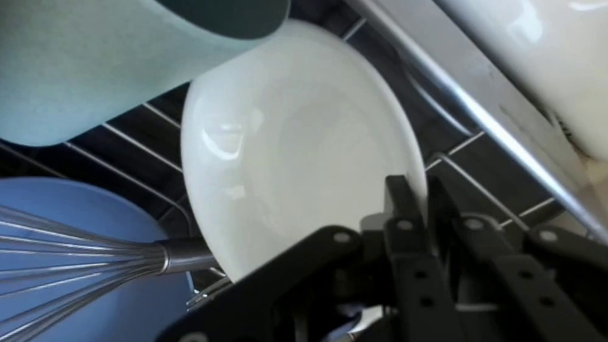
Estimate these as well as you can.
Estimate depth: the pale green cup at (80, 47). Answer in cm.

15.1

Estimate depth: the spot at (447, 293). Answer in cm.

9.1

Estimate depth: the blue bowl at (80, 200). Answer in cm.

26.0

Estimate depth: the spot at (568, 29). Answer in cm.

23.6

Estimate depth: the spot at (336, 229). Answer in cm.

12.2

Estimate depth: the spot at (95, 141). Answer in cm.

28.1

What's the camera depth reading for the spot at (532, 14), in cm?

23.2

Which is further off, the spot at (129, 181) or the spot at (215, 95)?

spot at (129, 181)

